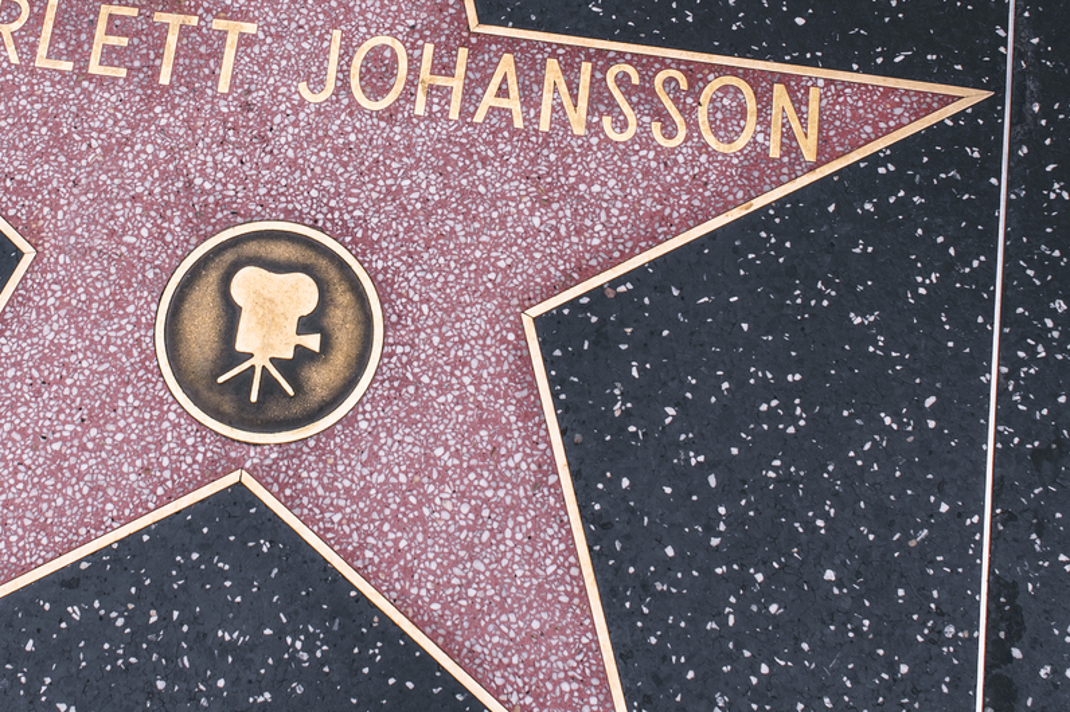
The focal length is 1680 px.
Question: With the gripper opened to 30 centimeters, will the bronze circular emblem at pixel column 268, row 332 fit between the fingers? Yes or no?
Answer: Yes

Question: How far apart are the pink terrazzo star at pixel column 347, row 159 and the bronze circular emblem at pixel column 268, row 332 in real space, point to point, in cm?
Answer: 12.6 centimeters

